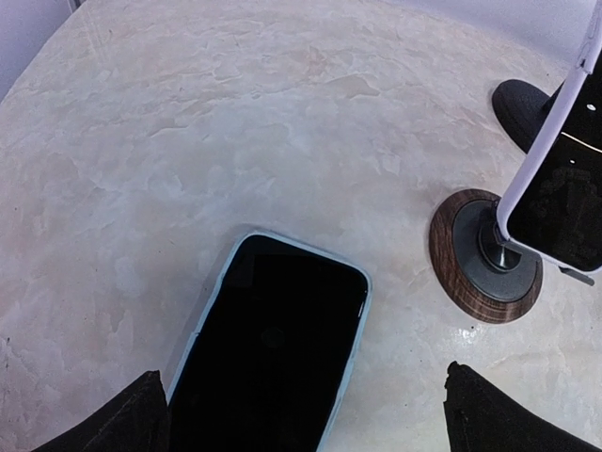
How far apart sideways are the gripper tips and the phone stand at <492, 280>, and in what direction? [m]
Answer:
0.114 m right.
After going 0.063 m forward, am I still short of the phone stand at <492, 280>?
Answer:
Yep.
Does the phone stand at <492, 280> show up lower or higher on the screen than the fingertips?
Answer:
Higher.
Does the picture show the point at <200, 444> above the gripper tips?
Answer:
Nope.
